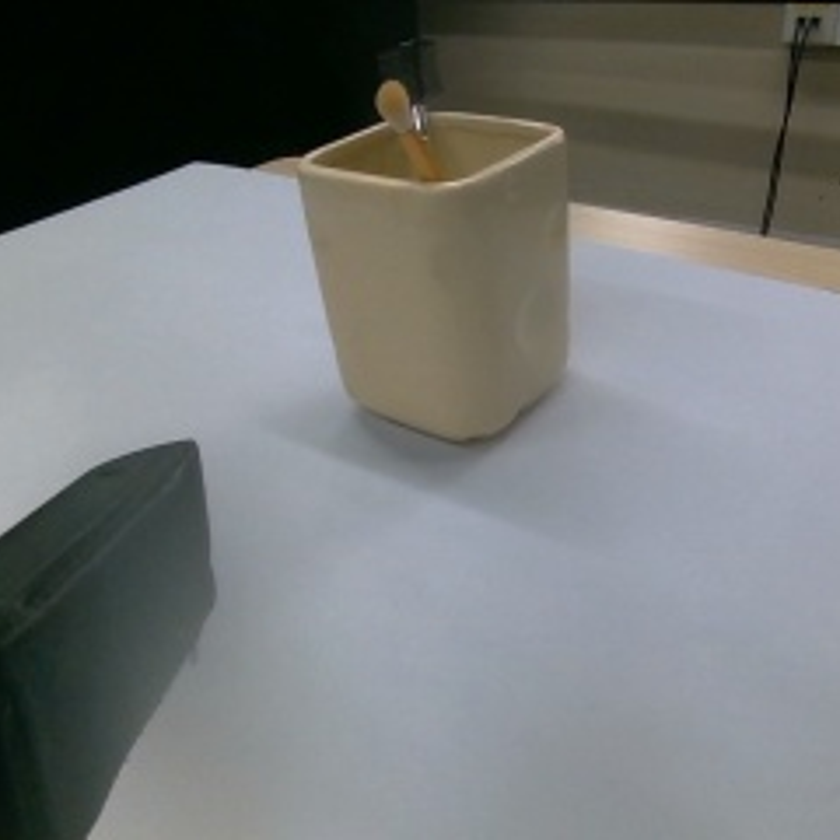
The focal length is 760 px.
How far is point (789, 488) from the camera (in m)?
0.281
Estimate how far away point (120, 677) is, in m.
0.072
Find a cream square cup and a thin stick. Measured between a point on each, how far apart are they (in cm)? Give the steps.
Cream square cup: at (442, 271), depth: about 26.3 cm
Thin stick: at (404, 120), depth: about 22.7 cm
Difference across the image: about 3.9 cm
Depth difference = 26.3 - 22.7 = 3.6 cm
Straight-line distance = sqrt(difference across the image^2 + depth difference^2) = sqrt(3.9^2 + 3.6^2) = 5.3 cm
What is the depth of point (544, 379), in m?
0.323
